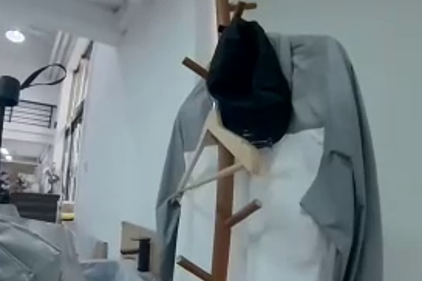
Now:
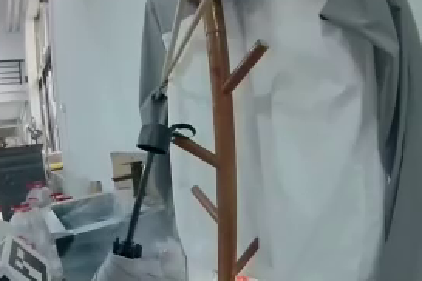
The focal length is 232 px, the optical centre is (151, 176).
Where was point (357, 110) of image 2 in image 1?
[316, 274]
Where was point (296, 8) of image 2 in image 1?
[291, 172]
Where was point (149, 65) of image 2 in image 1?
[169, 173]
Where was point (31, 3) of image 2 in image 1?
[73, 57]
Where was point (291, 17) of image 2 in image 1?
[286, 179]
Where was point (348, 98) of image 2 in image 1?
[312, 263]
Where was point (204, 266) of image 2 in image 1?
out of view
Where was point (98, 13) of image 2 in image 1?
[132, 90]
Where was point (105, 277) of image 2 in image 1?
out of view
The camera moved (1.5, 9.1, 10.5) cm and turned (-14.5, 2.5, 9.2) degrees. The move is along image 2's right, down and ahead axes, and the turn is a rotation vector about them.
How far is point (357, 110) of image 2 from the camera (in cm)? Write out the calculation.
Match in image 1: (316, 274)
Lens distortion: too large to triangulate
Depth by eye: about 18.0 cm
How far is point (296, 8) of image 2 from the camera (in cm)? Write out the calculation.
Match in image 1: (291, 172)
Lens distortion: too large to triangulate
Depth by eye: about 23.6 cm
